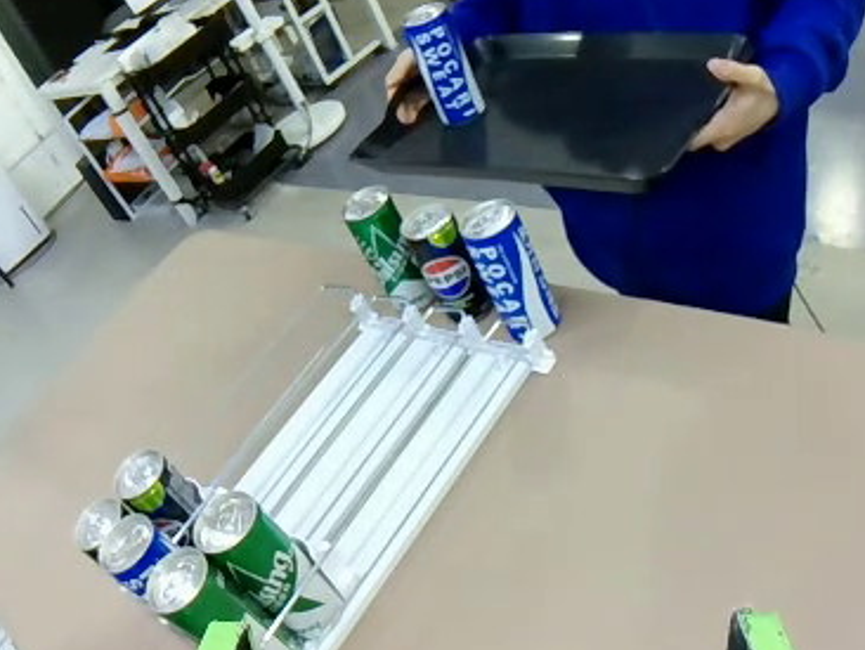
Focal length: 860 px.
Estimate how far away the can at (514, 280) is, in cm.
77.2
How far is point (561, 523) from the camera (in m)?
0.647
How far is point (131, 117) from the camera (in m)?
3.091
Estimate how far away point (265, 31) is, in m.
3.162
